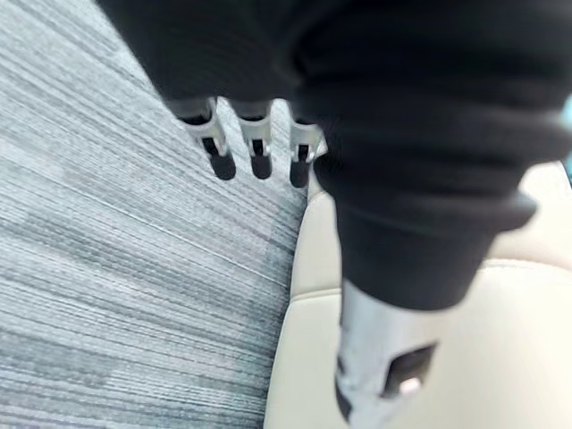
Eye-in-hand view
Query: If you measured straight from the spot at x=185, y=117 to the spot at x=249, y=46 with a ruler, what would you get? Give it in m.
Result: 0.073
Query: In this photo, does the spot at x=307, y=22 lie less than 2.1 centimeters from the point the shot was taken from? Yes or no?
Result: no
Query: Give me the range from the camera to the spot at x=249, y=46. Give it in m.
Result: 0.059
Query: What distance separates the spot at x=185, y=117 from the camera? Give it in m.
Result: 0.120
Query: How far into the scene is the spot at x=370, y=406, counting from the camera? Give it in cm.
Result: 10.2
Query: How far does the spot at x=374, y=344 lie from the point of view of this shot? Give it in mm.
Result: 86
